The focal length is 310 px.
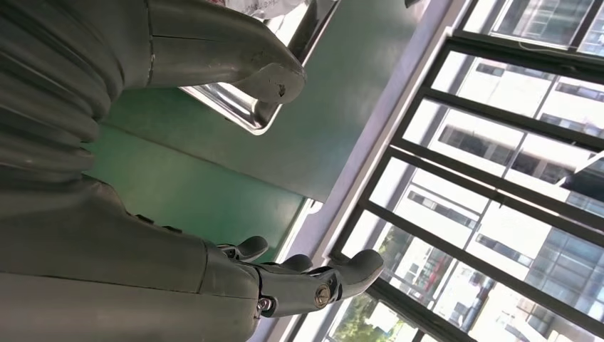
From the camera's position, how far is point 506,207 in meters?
2.221

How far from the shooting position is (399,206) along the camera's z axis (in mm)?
2509

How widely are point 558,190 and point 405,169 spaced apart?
40.88 inches

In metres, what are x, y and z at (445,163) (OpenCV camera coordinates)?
(1.153, -0.091, 2.438)

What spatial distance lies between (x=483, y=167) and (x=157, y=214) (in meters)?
2.516

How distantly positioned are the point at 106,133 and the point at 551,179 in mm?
2710

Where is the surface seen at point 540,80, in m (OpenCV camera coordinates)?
(1.801, -0.708, 2.284)

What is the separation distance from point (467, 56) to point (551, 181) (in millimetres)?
1154

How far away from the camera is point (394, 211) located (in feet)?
8.241

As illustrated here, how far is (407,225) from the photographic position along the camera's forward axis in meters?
2.431

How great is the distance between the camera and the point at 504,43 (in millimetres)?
2309

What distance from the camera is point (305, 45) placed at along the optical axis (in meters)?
0.326

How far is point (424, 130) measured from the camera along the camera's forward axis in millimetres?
2567

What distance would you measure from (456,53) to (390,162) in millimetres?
1054

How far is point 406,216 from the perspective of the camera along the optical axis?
2475mm

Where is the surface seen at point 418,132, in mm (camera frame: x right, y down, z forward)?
(992, -361, 2585)

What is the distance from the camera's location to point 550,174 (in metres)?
2.166
